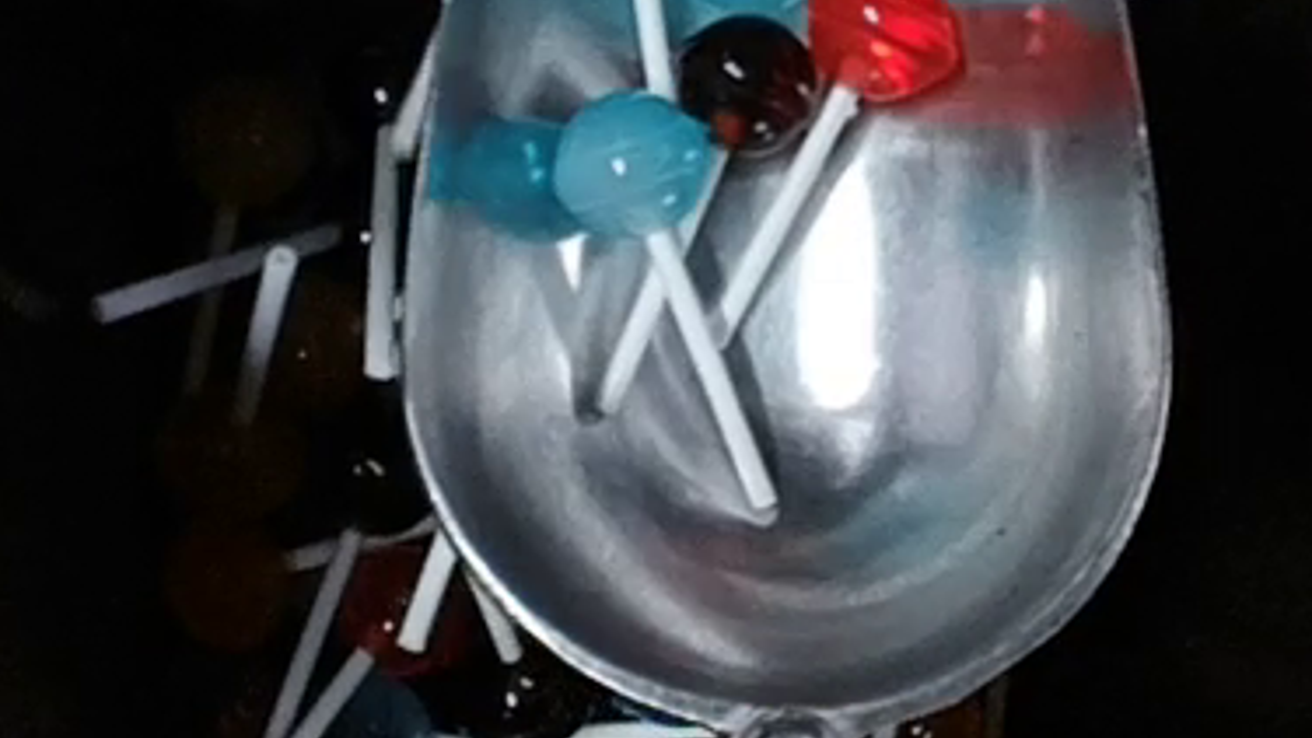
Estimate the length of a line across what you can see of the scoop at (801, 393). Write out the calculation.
Actual size ~ 6.4 cm
Edge pixels: (424, 462), (1167, 327)
Apparent size = sqrt((1167 - 424)**2 + (462 - 327)**2) = 755 px
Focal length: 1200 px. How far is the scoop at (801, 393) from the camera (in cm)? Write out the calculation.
Depth = focal length * actual size / apparent size = 1200 * 6.4 / 755 = 10.2 cm
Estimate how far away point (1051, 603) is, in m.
0.091
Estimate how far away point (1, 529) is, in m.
0.070
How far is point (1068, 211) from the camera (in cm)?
10.9
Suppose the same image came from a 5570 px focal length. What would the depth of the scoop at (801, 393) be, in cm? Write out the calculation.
Depth = focal length * actual size / apparent size = 5570 * 6.4 / 755 = 47.2 cm
